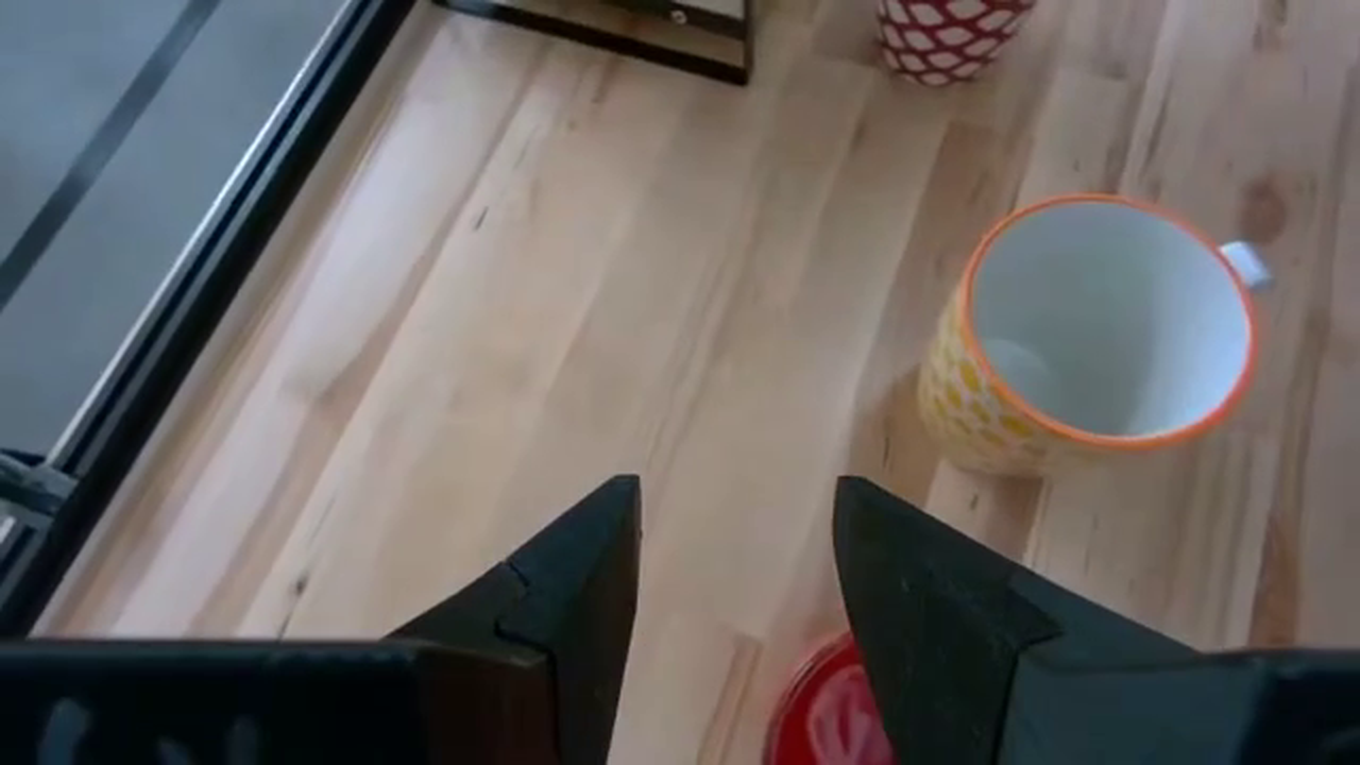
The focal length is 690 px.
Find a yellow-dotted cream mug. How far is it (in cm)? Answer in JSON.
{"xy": [1093, 349], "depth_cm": 27.4}
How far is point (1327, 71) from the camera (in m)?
0.345
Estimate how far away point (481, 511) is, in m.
0.316
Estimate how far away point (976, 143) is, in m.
0.351
